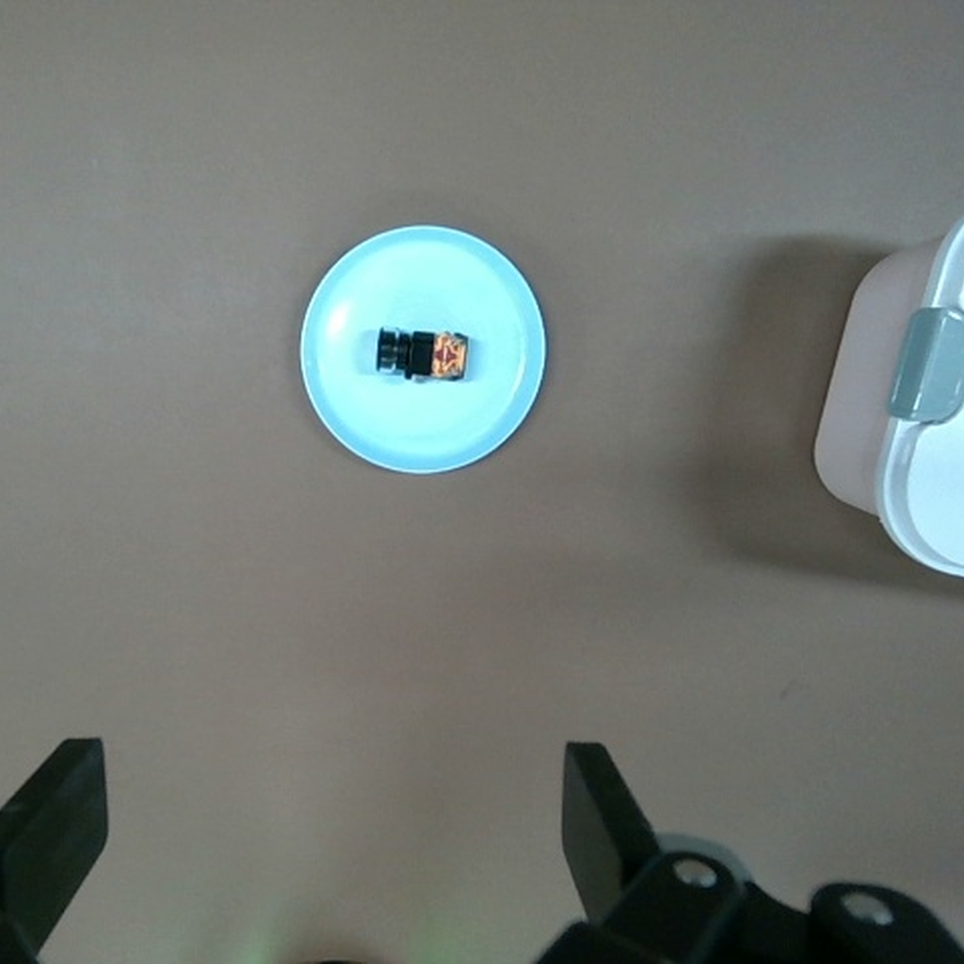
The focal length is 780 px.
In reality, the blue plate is 18.9 centimeters wide.
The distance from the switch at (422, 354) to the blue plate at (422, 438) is 6.9 centimeters.
